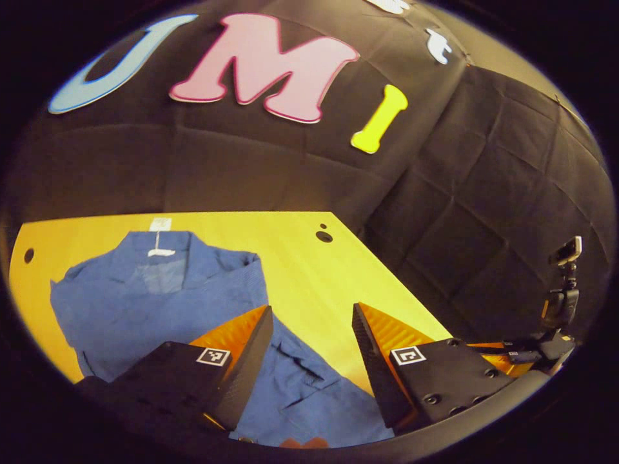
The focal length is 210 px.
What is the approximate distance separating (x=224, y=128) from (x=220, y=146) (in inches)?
2.01

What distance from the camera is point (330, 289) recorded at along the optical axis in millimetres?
447

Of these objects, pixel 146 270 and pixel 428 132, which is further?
pixel 428 132

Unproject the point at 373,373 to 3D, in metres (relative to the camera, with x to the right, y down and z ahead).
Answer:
(0.034, 0.084, 0.080)

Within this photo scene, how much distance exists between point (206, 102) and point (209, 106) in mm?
11

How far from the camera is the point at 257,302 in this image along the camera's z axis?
1.090 feet

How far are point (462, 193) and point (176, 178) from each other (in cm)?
96.9

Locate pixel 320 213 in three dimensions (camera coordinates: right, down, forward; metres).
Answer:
(0.040, -0.078, 0.763)

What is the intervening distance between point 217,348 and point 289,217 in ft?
1.938

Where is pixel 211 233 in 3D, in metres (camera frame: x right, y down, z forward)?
(-0.241, 0.003, 0.469)

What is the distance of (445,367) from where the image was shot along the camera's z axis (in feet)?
0.172

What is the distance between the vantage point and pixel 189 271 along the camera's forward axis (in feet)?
1.100

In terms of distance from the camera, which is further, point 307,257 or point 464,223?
point 464,223

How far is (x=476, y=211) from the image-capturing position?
615 millimetres

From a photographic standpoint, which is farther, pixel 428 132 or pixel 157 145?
pixel 428 132

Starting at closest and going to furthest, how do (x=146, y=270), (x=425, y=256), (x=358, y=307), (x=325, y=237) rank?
1. (x=358, y=307)
2. (x=146, y=270)
3. (x=325, y=237)
4. (x=425, y=256)

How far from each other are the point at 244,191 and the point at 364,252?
419 mm

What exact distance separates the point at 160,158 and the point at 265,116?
10.52 inches

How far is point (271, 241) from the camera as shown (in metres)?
0.528

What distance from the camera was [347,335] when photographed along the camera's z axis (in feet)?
1.131

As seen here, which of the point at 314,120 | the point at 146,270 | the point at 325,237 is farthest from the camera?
the point at 325,237

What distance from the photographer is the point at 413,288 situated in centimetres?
84.1

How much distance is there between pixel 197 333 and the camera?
240 mm
